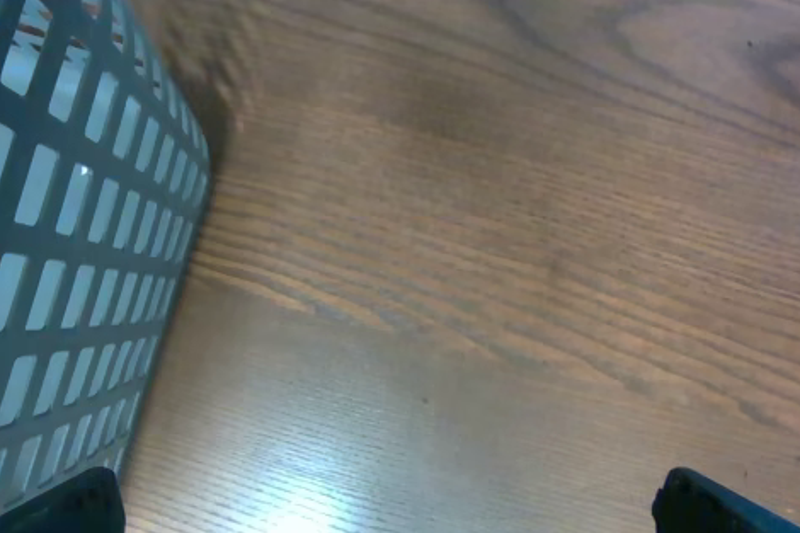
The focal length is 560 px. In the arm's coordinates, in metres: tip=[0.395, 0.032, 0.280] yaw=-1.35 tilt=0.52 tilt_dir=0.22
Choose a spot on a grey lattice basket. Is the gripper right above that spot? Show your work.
Grey lattice basket: pixel (22, 157)
Going straight down, the gripper lands at: (380, 382)
Offset right in the picture ≈ -0.112 m
Offset up in the picture ≈ 0.085 m
Picture right, in the arm's axes = (cos(yaw), sin(yaw)) = (cos(-1.35), sin(-1.35)) = (0.219, -0.976)
Picture up, in the arm's axes = (-sin(yaw), cos(yaw)) = (0.976, 0.219)
Move = offset right × picture right + offset up × picture up = -0.112 × (0.219, -0.976) + 0.085 × (0.976, 0.219) = (0.058, 0.128) m
New position = tip + move = (0.395, 0.032) + (0.058, 0.128) = (0.453, 0.160) m
Length of the move = √(0.058² + 0.128²) = 0.141 m
Lined up (within 0.02 m)? 0.141 ≥ 0.02, so no
